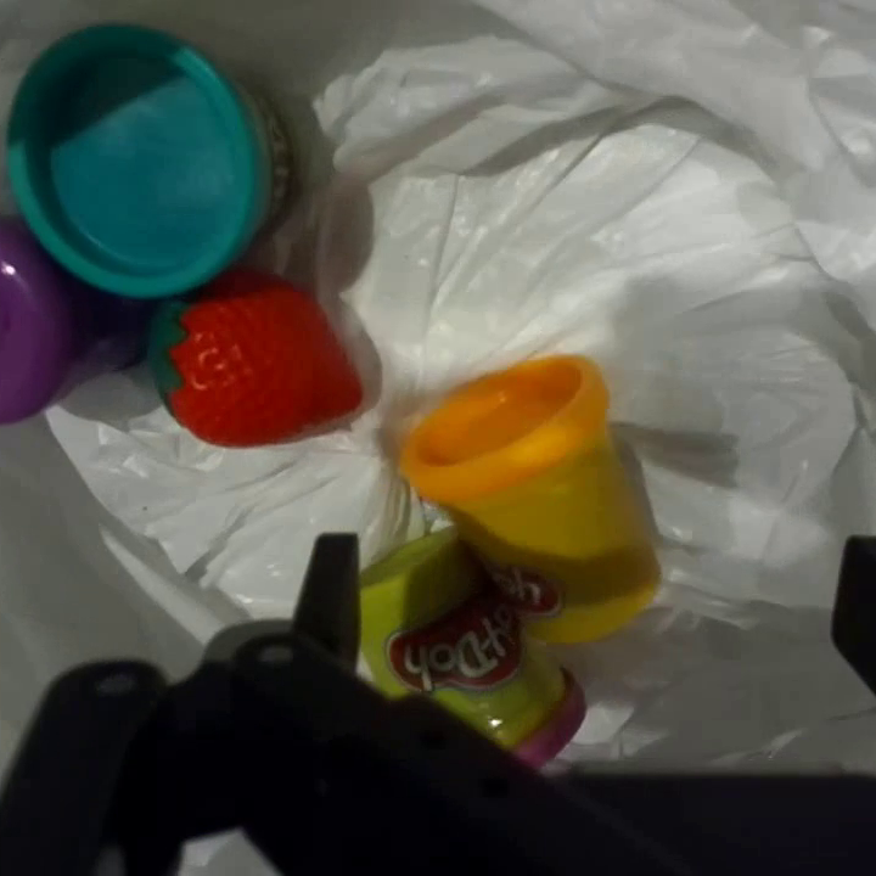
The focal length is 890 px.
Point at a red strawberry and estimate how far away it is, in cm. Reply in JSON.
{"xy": [260, 358], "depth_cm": 19.8}
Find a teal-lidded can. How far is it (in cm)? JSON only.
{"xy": [139, 157], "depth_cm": 17.5}
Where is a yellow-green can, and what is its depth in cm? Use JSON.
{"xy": [454, 645], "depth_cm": 19.8}
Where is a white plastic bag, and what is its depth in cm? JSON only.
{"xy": [747, 243], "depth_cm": 20.8}
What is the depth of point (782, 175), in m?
0.191
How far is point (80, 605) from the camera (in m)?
0.233
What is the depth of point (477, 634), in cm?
20.1
